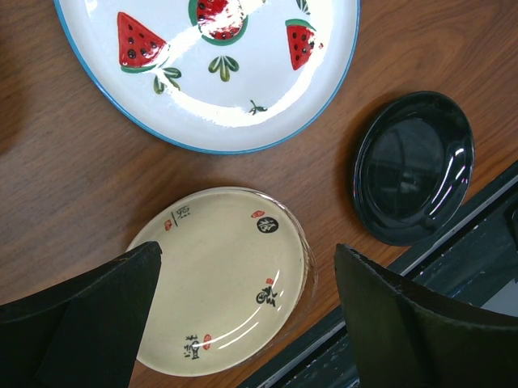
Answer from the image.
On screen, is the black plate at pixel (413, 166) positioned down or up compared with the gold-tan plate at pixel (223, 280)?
up
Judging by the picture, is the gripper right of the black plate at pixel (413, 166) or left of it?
left
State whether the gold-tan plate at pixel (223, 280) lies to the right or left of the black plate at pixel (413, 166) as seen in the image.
left
